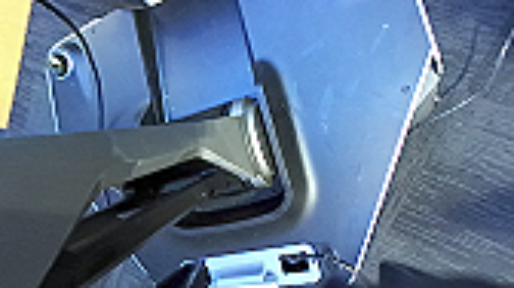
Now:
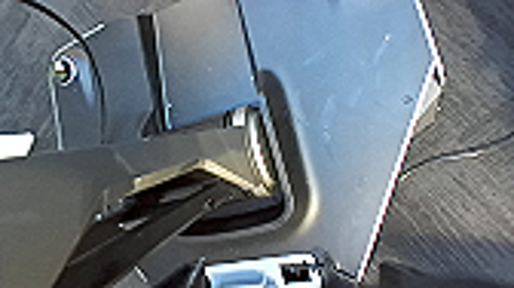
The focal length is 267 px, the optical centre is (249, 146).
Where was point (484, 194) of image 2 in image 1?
[511, 95]
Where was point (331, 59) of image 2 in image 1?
[299, 18]
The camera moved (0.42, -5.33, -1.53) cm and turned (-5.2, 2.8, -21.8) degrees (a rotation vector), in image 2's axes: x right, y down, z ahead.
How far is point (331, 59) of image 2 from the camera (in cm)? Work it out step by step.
Same point in image 1: (299, 18)
Lens distortion: small
With the camera's turn undone = (299, 18) rotated by (5.2, -2.8, 21.8) degrees = (338, 16)
Disparity in y = 16 - 59 = -43 px
Pixels from centre = 16 - 146 = -130 px
Depth = (focal length * move down - pixels from centre * move ahead) / disparity = (267 * (-5.33) - (-130) * (-1.53)) / (-43) = (-1423.11 - 198.9) / (-43) = -1622.01 / (-43) = 37.7 cm
